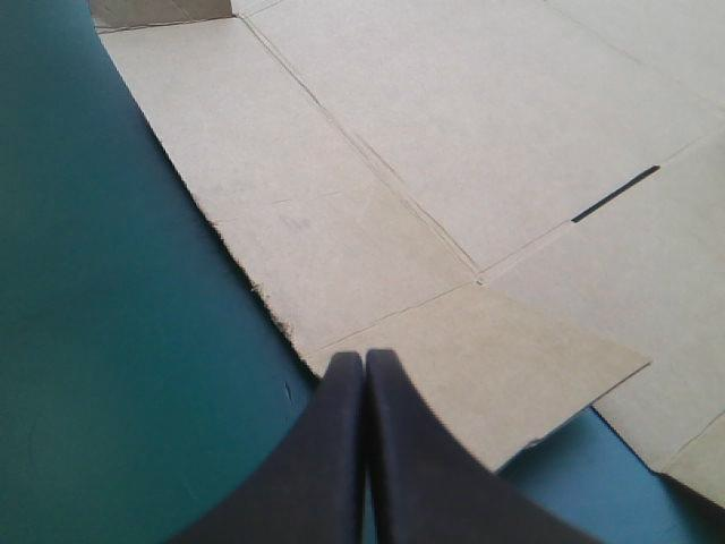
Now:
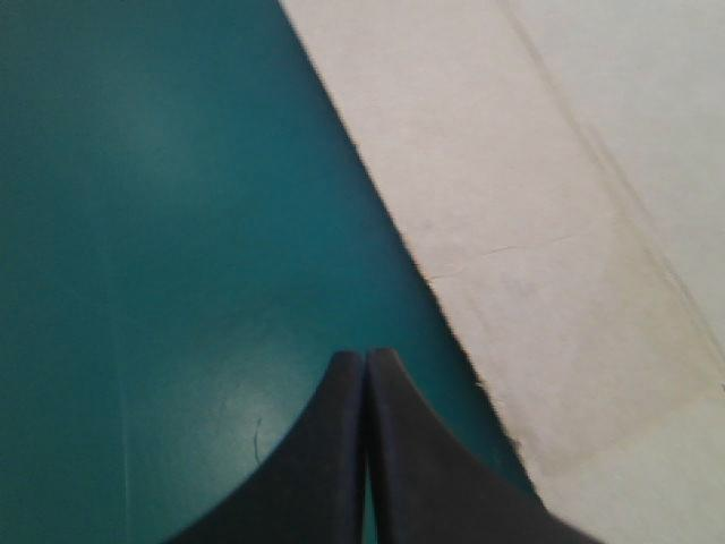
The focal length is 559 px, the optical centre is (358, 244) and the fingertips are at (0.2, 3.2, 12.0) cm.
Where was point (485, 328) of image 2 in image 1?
[262, 250]
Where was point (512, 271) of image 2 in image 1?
[289, 213]
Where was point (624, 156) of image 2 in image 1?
[382, 147]
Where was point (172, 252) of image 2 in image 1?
out of view
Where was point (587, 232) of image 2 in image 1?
[352, 188]
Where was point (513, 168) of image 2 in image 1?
[292, 152]
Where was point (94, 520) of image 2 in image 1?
out of view
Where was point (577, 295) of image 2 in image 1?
[344, 226]
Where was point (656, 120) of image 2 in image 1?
[402, 123]
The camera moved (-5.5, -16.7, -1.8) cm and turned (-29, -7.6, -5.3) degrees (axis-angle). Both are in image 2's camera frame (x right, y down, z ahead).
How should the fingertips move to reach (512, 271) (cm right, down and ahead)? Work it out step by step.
Match in image 1: (289, 213)
Lens distortion: small
With the camera's turn undone = (289, 213) rotated by (29, 7.6, 5.3) degrees = (378, -110)
Parallax in y = -110 − 271 = -381 px
Pixels from centre = -110 − 244 = -354 px
Depth = (focal length × move down − pixels from centre × move ahead) / parallax = (559 × (-16.7) − (-354) × (-1.8)) / (-381) = (-9335.3 − 637.2) / (-381) = -9972.5 / (-381) = 26.2 cm
Right of the camera = (x − centre x) × depth / focal length = (512 − 358) × 26.2 / 559 = 7.2 cm
Down from the camera = (y − centre y) × depth / focal length = (271 − 244) × 26.2 / 559 = 1.3 cm
From the fingertips = (right, down, depth) − fingertips = (7.2, 1.3, 26.2) − (0.2, 3.2, 12.0) = (7.0, -1.9, 14.2) cm
Between the fingers? no
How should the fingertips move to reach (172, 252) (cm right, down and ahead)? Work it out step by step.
Match in image 1: out of view, so can't triangulate
Estimated depth ≈ 30.1 cm
Right of the camera = (x − centre x) × depth / focal length = (172 − 358) × 30.1 / 559 = -10.0 cm
Down from the camera = (y − centre y) × depth / focal length = (252 − 244) × 30.1 / 559 = 0.4 cm
From the fingertips = (right, down, depth) − fingertips = (-10.0, 0.4, 30.1) − (0.2, 3.2, 12.0) = (-10.2, -2.8, 18.1) cm
Between the fingers? no
